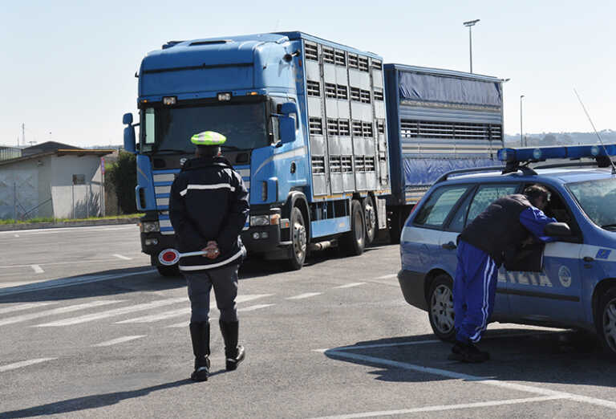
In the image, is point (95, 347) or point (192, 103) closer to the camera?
point (95, 347)

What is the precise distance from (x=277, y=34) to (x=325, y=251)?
6.12 meters

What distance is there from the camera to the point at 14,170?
4906 cm

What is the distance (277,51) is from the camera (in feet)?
57.4

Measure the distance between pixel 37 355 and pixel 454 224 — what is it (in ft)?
13.4

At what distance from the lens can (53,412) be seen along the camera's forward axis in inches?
265

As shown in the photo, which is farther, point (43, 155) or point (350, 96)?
point (43, 155)

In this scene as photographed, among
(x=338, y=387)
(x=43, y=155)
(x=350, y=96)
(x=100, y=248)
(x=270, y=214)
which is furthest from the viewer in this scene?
(x=43, y=155)

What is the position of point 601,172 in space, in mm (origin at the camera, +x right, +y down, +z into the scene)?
(2606, -331, 8922)

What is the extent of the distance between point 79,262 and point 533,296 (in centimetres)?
1515

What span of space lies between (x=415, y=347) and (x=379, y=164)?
13585mm

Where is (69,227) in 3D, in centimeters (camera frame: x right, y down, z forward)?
(-1022, 77, 4309)

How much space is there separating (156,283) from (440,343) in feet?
26.2

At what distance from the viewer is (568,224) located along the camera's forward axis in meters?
8.28

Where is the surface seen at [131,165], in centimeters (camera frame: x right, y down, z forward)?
(-885, -220, 5059)

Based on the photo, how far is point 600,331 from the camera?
7.75 m

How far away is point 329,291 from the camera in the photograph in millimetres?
14367

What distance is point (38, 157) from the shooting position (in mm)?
48562

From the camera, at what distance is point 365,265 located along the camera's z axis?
18.7m

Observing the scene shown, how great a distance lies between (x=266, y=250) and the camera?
55.3ft

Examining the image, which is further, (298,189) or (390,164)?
(390,164)

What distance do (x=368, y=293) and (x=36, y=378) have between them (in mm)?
6614

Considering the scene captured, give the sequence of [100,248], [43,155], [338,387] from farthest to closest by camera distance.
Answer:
[43,155] > [100,248] > [338,387]
